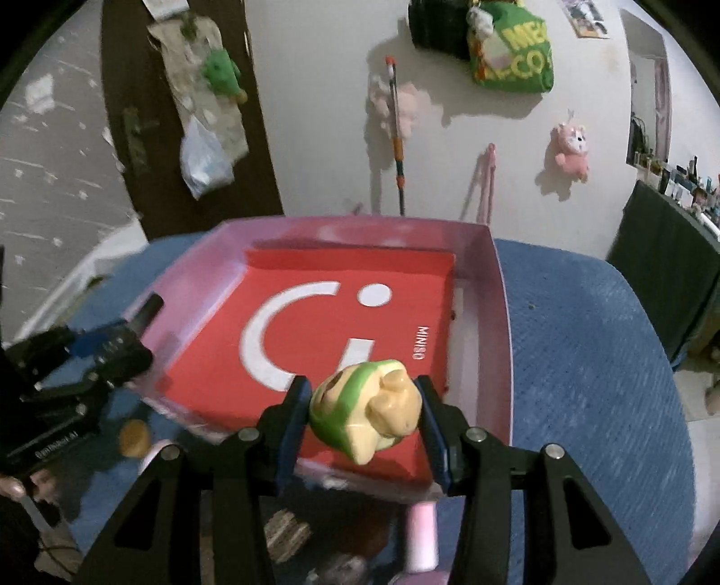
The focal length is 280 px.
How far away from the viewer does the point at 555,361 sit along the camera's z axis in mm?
193

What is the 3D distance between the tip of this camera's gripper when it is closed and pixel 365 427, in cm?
3.8

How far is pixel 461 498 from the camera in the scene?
133 millimetres

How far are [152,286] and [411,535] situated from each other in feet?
1.01

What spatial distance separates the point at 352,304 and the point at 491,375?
15.6cm

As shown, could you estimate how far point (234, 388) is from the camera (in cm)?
21.2

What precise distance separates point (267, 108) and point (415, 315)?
1.38 meters

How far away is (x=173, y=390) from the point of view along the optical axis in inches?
8.29

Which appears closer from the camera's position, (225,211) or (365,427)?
(365,427)

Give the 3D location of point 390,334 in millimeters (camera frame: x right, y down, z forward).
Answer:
(26, 18, 237)

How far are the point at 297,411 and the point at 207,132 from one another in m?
1.05

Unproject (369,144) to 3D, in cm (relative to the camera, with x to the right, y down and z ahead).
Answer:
(4.0, -75.4, 107.1)

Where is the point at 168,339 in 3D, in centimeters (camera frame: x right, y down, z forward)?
(-21.1, 3.0, 24.8)

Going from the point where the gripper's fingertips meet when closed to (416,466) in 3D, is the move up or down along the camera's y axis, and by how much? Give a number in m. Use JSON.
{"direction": "down", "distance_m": 0.060}

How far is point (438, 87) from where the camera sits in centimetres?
79.9

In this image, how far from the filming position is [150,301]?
0.566ft

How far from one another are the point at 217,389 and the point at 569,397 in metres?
0.29

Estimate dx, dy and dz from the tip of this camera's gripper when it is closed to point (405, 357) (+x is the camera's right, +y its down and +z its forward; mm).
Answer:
(35, -1, 88)

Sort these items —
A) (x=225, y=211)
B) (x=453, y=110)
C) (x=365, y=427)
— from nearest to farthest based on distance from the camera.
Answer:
(x=365, y=427), (x=453, y=110), (x=225, y=211)

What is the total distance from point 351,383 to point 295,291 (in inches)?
8.50

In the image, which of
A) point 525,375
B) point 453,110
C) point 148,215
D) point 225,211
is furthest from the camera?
point 225,211

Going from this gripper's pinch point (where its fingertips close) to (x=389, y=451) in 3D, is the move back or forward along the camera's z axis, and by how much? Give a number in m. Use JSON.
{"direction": "forward", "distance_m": 0.033}

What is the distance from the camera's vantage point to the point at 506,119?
0.80 m

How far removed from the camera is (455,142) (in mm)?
949

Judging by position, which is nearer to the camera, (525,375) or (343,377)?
(343,377)

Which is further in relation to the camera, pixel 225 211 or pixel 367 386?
pixel 225 211

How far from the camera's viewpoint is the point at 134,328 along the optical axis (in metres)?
0.15
